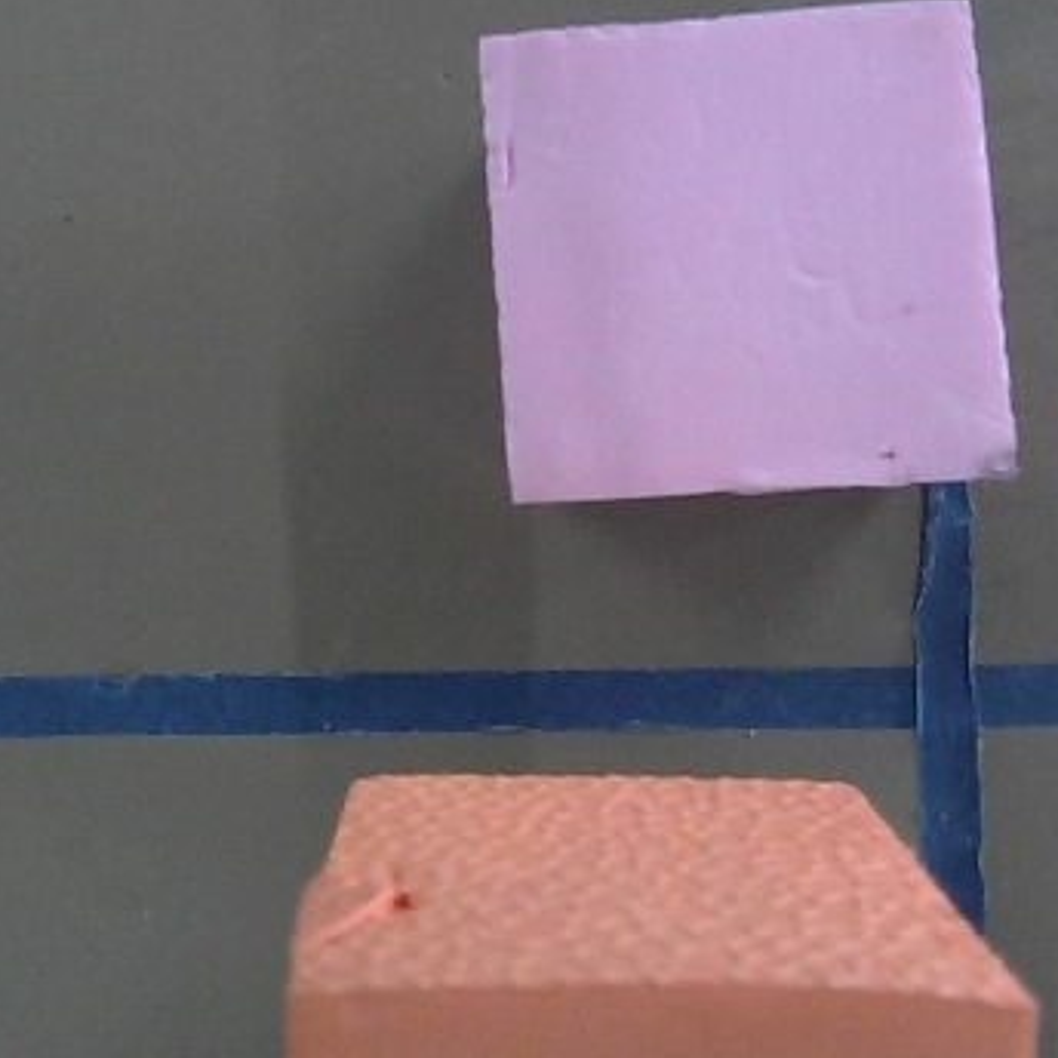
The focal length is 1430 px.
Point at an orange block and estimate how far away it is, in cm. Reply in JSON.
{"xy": [656, 924], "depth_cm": 10.3}
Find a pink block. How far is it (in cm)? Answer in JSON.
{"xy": [748, 247], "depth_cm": 17.8}
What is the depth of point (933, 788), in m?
0.228
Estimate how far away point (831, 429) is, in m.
0.175
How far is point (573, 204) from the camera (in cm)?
17.9
